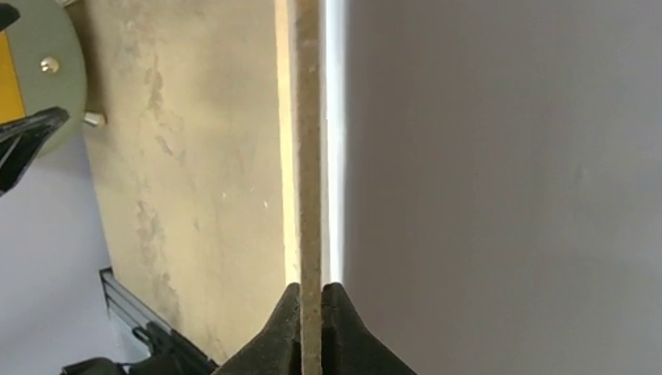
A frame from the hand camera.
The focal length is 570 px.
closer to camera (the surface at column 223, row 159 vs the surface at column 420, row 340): The surface at column 420, row 340
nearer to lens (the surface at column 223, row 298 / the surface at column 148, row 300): The surface at column 223, row 298
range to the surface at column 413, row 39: 32.2 cm
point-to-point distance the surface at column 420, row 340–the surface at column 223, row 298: 28.8 cm
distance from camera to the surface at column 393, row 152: 35.1 cm
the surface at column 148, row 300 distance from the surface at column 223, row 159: 37.2 cm
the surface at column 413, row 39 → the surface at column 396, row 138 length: 5.8 cm
